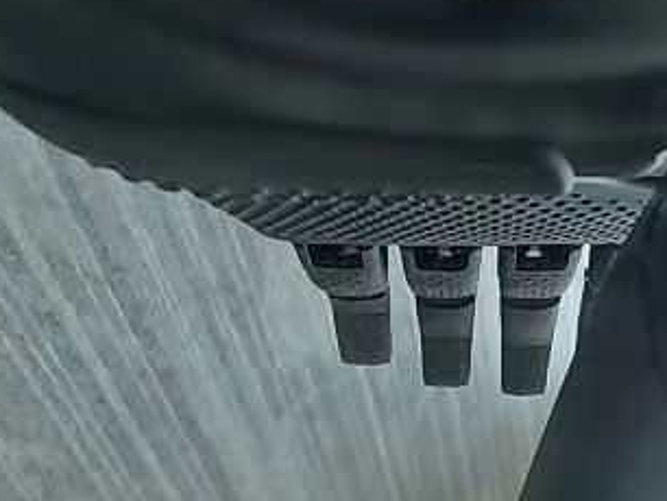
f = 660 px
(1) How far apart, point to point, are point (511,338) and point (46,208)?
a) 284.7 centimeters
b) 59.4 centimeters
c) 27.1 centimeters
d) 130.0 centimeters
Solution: b) 59.4 centimeters
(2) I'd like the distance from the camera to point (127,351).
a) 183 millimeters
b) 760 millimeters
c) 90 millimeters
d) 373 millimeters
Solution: b) 760 millimeters
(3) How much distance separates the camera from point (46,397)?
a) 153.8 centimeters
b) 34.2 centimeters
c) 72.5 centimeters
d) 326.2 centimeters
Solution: c) 72.5 centimeters
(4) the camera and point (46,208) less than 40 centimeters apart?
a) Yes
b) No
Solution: b) No
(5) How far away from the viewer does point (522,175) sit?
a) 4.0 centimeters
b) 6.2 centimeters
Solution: b) 6.2 centimeters
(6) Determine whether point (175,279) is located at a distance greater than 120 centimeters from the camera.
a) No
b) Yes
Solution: a) No
